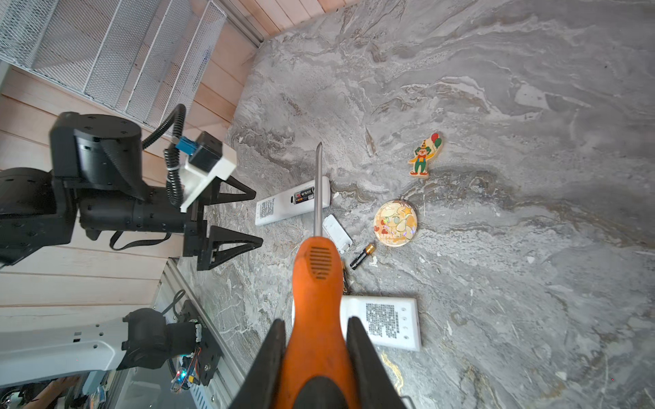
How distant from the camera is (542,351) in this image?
19.4cm

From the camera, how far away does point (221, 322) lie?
0.48m

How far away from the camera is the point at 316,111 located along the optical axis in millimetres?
464

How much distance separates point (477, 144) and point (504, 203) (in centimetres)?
7.0

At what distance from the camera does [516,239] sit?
0.731 ft

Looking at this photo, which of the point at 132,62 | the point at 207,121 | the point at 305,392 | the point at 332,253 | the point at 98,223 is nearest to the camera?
the point at 305,392

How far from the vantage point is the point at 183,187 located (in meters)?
0.27

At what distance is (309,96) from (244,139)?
230mm

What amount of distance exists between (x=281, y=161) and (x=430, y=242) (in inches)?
12.92

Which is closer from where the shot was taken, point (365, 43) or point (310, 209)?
point (310, 209)

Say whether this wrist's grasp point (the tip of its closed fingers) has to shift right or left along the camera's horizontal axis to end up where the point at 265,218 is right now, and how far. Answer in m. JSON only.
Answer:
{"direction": "left", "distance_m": 0.090}

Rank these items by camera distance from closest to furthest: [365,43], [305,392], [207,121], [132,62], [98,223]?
[305,392] → [98,223] → [365,43] → [132,62] → [207,121]

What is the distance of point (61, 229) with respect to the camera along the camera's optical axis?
23.6 centimetres

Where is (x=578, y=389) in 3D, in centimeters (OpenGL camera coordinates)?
(20.8, -13.7, -17.8)

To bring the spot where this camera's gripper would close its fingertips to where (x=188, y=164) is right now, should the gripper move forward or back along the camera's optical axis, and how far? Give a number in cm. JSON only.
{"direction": "forward", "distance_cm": 15.2}

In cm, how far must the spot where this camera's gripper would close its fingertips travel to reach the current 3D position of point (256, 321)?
37.3

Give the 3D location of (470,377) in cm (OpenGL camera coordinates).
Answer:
(15.2, -15.8, -21.8)

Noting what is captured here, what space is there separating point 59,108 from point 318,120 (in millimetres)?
582

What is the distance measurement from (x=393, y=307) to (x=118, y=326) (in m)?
0.48

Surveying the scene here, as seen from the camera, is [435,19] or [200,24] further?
[200,24]

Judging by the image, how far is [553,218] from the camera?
8.29 inches

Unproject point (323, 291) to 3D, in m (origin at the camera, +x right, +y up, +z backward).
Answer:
(0.004, -0.032, -0.087)

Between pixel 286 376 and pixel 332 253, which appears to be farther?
pixel 332 253

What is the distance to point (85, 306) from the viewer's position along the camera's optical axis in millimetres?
624

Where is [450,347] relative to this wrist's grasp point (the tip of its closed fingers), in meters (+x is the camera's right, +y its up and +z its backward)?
(0.143, -0.090, -0.138)

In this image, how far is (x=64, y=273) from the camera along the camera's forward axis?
579 millimetres

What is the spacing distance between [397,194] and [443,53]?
0.20 meters
